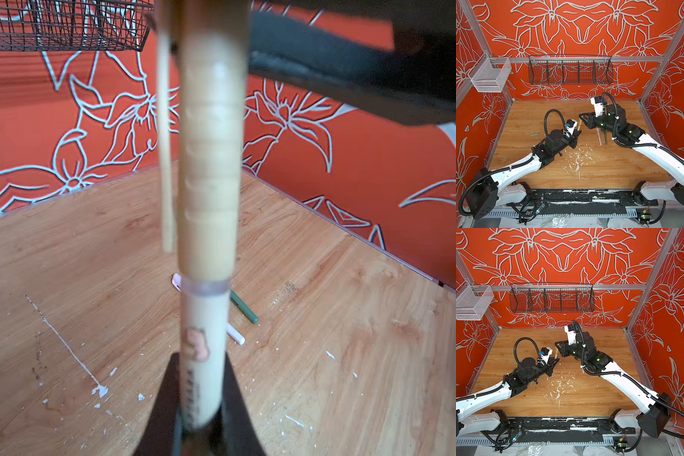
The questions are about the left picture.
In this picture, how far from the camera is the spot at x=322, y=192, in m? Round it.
0.71

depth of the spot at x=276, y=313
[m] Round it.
0.41

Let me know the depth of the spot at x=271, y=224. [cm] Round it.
57

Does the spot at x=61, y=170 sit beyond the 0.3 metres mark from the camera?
yes

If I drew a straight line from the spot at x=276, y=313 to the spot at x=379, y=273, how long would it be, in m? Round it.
0.25

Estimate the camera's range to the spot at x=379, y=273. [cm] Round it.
53

